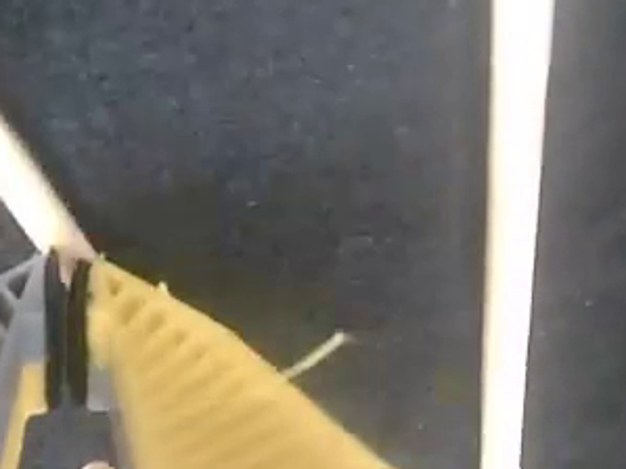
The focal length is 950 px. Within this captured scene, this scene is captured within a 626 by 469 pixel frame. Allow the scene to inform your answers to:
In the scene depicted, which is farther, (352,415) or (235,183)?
(352,415)

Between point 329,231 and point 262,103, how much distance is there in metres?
0.020

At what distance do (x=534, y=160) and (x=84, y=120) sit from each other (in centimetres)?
5.1

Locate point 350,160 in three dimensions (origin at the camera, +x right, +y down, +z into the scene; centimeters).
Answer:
(0.4, -0.9, 11.1)

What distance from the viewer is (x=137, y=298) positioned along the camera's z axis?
0.115 metres

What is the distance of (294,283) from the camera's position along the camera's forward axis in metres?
0.123

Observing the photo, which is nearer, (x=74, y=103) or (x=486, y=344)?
(x=74, y=103)

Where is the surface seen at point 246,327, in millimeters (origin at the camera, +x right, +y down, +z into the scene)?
(-9, 12, 127)

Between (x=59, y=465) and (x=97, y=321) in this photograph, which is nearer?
(x=97, y=321)

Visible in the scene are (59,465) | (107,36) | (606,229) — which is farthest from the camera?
(59,465)

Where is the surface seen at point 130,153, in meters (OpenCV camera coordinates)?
(-0.021, -0.009, 0.108)

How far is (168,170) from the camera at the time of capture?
110mm

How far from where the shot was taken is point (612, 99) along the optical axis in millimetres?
109

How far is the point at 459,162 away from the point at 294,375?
0.131 feet

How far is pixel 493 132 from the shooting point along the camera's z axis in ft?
0.361

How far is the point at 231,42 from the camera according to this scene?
3.94 inches

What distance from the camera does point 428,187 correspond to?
4.51 inches

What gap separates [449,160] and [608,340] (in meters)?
0.037

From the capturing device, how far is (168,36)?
0.099 m

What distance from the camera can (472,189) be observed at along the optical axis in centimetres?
11.5

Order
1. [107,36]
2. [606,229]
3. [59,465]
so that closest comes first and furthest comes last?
[107,36] → [606,229] → [59,465]

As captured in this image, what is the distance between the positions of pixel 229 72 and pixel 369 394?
0.055m

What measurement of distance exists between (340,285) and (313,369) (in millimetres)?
16
